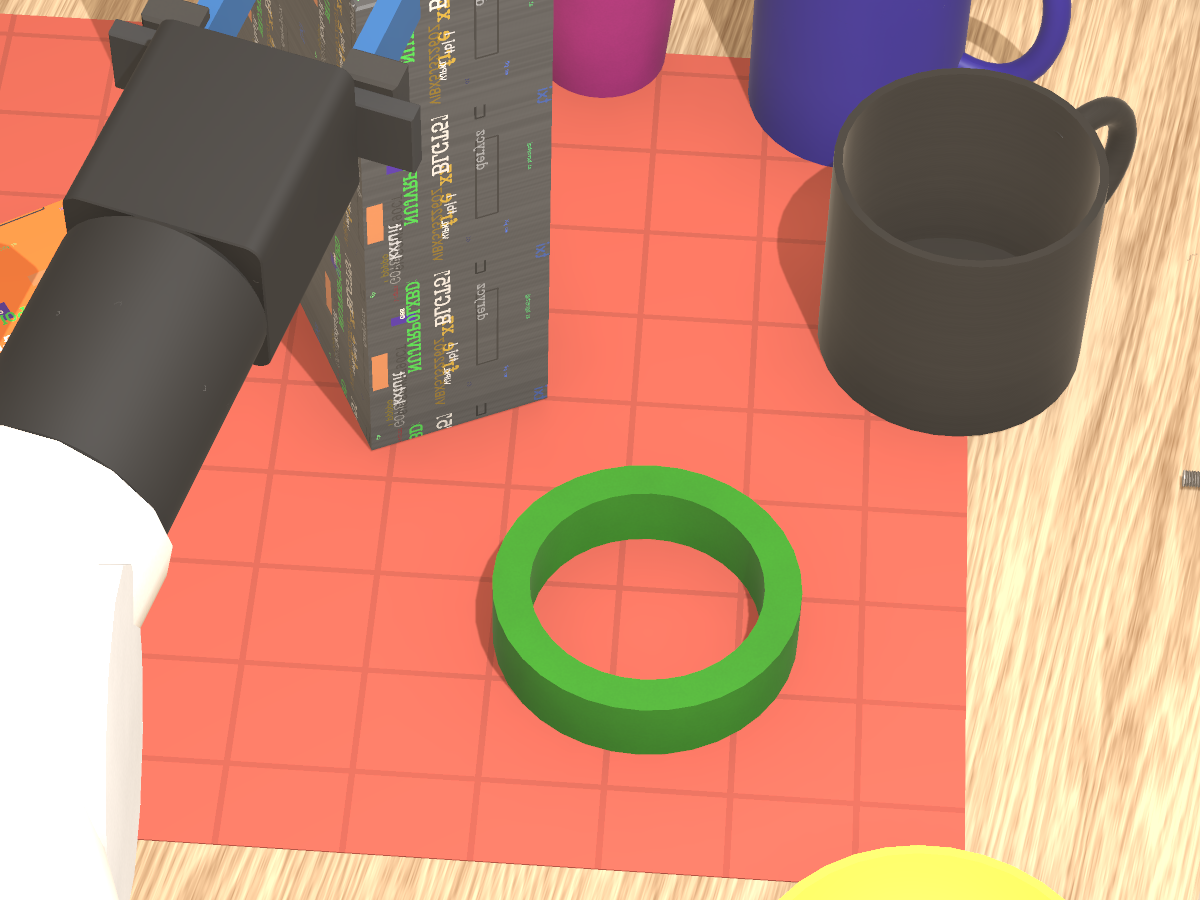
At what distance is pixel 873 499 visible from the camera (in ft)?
4.426

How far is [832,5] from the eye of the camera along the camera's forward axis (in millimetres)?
1387

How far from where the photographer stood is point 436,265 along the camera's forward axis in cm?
130.0

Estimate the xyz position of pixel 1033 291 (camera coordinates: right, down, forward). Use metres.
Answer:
(0.143, -0.052, 1.317)

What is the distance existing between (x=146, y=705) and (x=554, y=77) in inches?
12.30

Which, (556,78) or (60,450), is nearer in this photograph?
(60,450)

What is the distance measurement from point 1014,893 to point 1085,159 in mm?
267

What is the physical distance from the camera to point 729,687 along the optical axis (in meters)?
1.268

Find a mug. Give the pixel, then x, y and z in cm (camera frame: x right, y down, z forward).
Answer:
(966, 201), at (12.9, -8.7, 140.6)

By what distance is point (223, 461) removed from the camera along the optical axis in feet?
4.442

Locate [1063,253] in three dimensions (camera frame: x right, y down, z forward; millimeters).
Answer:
(152, -64, 1311)

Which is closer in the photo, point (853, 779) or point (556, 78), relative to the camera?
point (853, 779)

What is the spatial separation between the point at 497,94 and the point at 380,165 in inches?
1.69

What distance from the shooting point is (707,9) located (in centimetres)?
149.9

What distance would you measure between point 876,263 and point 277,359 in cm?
21.4

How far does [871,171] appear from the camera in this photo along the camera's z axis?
54.25 inches

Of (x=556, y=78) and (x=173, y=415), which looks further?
(x=556, y=78)

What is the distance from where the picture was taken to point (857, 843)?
49.60 inches
